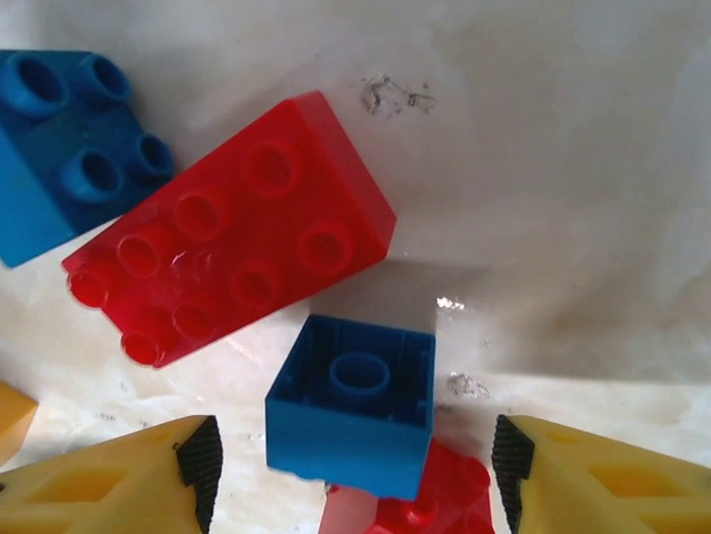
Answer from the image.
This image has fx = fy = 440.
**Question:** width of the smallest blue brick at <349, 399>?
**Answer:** Approximately 3.1 cm.

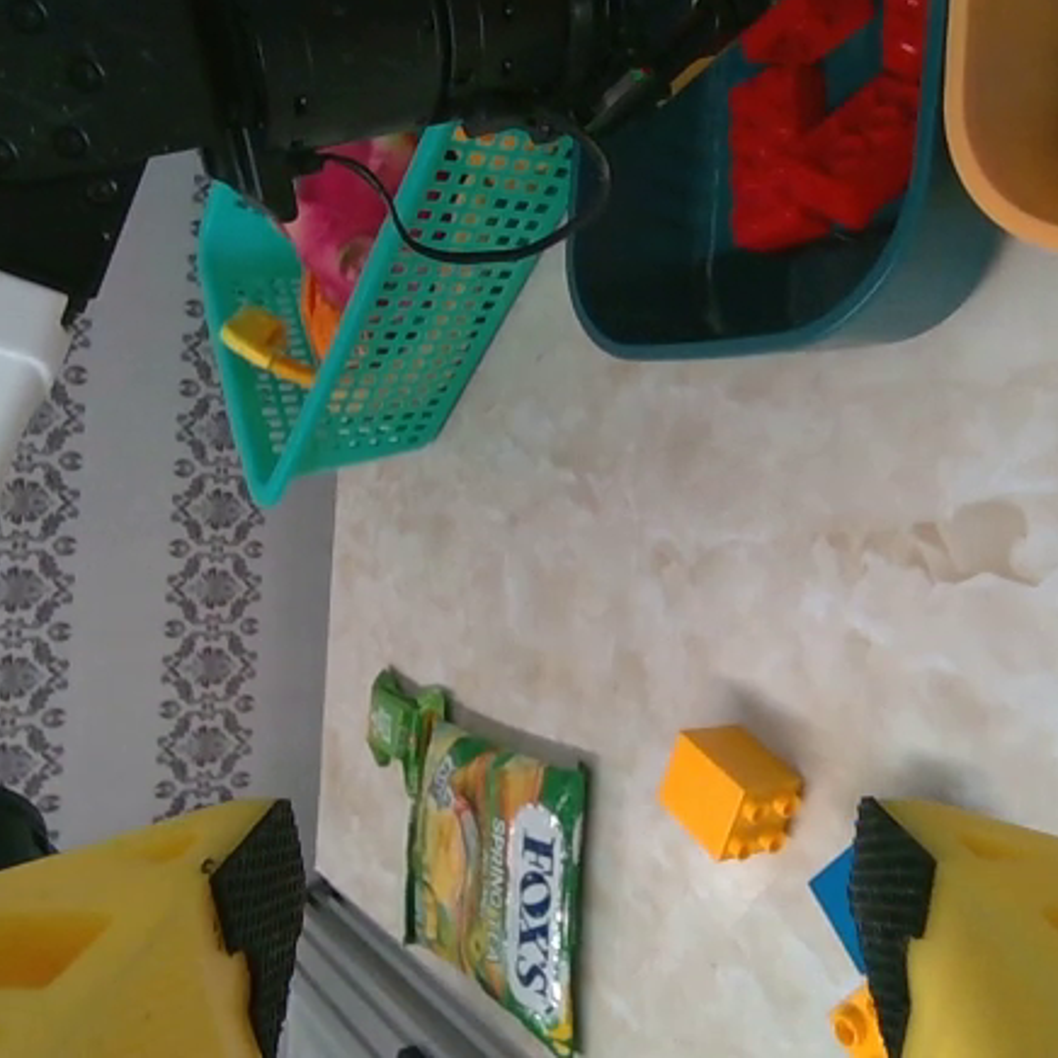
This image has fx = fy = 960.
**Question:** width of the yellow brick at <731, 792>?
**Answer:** Approximately 5.4 cm.

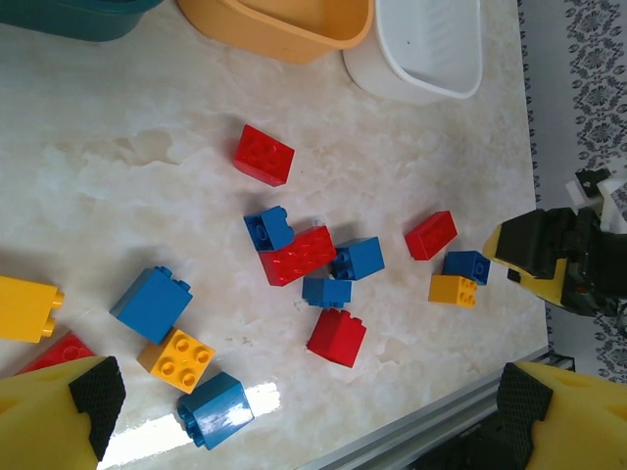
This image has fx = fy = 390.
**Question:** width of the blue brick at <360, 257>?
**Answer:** Approximately 4.8 cm.

